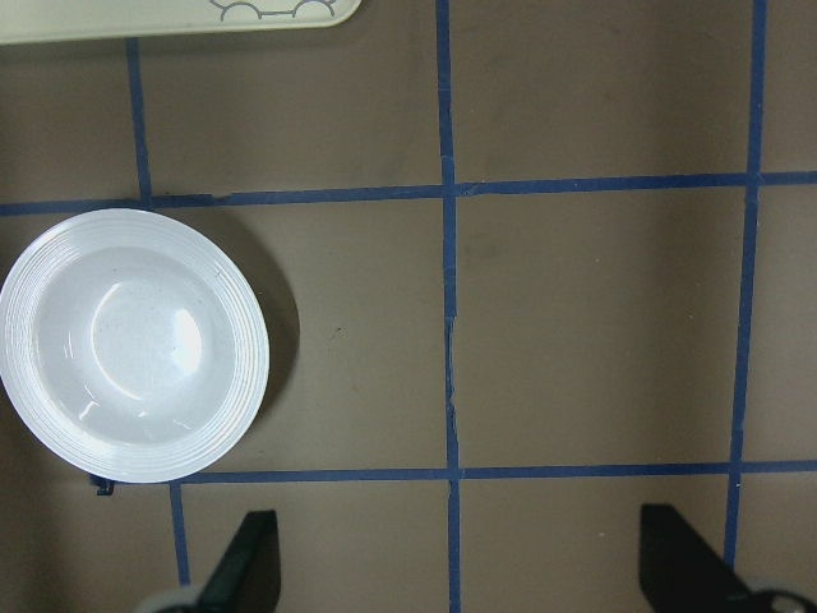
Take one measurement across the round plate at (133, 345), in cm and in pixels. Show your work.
Physical size ≈ 22.1 cm
Edge pixels: (134, 211), (134, 483)
Apparent size = 483 − 211 = 272 px
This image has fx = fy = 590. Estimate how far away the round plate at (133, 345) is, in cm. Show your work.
Depth = focal length × physical size / apparent size = 590 × 22.1 / 272 = 47.9 cm
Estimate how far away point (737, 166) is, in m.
0.461
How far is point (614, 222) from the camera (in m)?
0.471
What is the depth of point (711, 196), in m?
0.465
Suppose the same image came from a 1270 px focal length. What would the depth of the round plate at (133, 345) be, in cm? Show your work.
Depth = focal length × physical size / apparent size = 1270 × 22.1 / 272 = 103.2 cm
